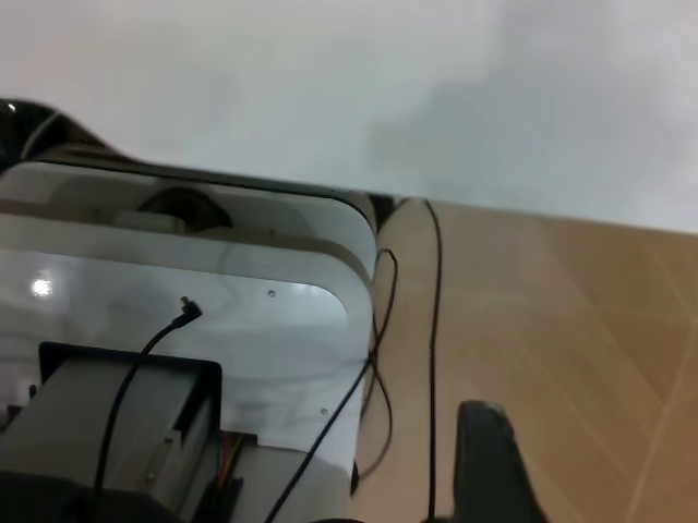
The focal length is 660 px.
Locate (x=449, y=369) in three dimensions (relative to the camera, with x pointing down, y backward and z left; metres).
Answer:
(0.200, -1.293, -0.207)

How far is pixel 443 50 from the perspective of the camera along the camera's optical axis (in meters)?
0.330

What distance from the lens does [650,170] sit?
34.9 cm

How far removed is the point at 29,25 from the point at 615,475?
1359mm

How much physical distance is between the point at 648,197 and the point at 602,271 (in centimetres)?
90.3

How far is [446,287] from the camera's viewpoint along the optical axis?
1.227m

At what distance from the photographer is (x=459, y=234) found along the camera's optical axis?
118.7 centimetres

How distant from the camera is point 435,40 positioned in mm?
328

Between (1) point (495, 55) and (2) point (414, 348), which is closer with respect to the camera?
(1) point (495, 55)

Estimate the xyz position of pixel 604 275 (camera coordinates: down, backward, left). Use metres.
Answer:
(0.014, -1.205, -0.472)

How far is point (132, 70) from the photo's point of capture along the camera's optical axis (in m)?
0.343

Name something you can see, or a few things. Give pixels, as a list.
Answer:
- white housing [218, 283]

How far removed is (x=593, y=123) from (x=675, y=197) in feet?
0.203

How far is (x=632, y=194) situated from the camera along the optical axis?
35.4cm

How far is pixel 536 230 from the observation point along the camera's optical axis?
1180 millimetres

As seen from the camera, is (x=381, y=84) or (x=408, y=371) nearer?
(x=381, y=84)

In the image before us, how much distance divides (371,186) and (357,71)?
0.061 meters

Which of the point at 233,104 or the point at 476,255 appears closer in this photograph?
the point at 233,104
